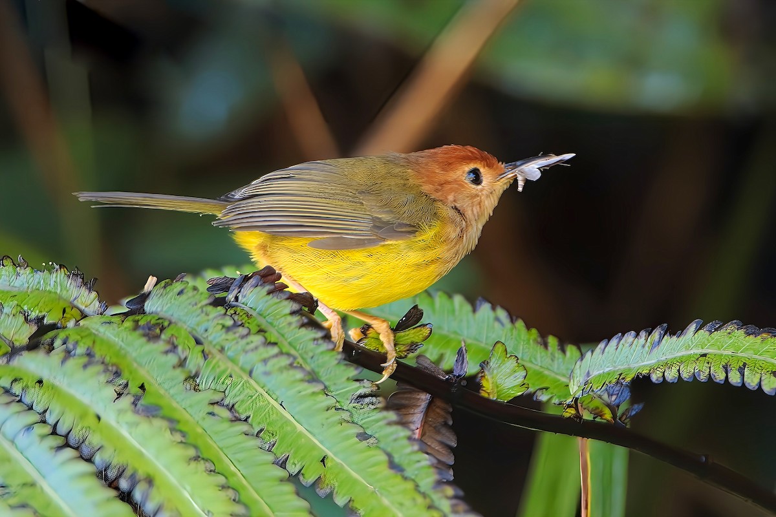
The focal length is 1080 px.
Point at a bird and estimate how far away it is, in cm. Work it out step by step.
Location: (361, 222)
Endpoints: (81, 199), (570, 156)
Apparent span = √((570 − 81)² + (199 − 156)²) = 491 px
Real span ≈ 11.7 cm
Depth = focal length × real span / apparent span = 1080 × 11.7 / 491 = 25.7 cm
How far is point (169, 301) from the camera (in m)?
0.187
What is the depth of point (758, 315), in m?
0.317
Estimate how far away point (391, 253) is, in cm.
25.3
